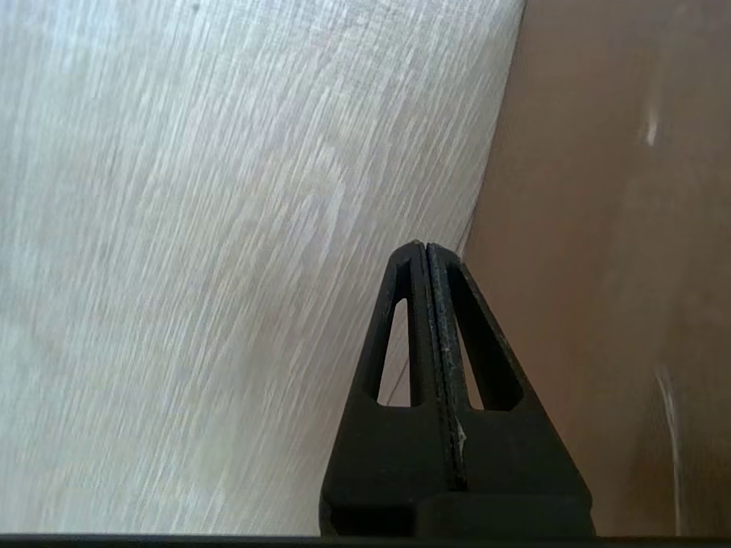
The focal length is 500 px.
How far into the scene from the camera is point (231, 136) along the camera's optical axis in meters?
0.19

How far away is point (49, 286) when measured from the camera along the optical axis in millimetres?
199

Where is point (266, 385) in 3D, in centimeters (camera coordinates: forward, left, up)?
(24.5, 4.8, -5.5)

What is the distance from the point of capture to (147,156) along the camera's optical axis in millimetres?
188

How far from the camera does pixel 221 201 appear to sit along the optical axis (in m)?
0.20

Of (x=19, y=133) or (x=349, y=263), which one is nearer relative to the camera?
(x=19, y=133)

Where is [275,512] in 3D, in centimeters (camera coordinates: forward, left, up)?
(28.2, 5.1, -13.7)

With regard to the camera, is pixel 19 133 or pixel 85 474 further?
pixel 85 474

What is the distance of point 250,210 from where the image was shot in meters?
0.21

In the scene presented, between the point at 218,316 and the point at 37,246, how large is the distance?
73 millimetres

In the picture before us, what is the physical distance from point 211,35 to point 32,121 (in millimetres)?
68

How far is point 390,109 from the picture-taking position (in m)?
0.20

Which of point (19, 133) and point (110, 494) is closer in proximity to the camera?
point (19, 133)

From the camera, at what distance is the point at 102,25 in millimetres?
168

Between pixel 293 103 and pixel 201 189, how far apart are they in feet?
0.16

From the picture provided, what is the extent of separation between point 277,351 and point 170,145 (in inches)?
4.07

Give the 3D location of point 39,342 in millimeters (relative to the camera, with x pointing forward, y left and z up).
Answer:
(207, 134, -28)

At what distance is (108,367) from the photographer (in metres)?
0.22

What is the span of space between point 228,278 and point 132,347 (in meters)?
0.05

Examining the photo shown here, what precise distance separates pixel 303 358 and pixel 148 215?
0.321 feet

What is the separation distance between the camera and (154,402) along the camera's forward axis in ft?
0.76
